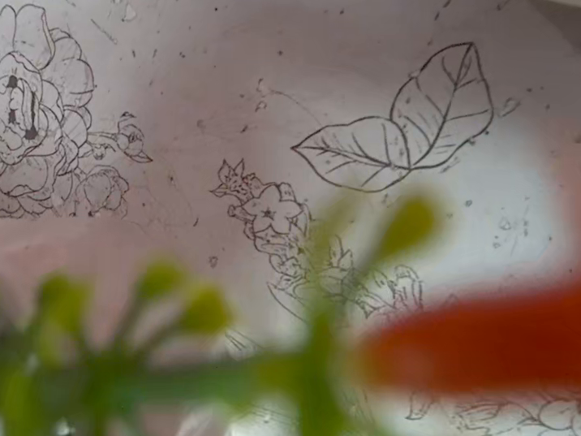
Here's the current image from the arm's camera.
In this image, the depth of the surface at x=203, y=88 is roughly 0.233 meters.
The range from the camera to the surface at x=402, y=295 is 0.221 meters.
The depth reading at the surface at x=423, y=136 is 0.216 meters.
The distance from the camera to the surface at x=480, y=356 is 0.217 meters.
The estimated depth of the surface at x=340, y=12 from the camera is 0.219 meters.
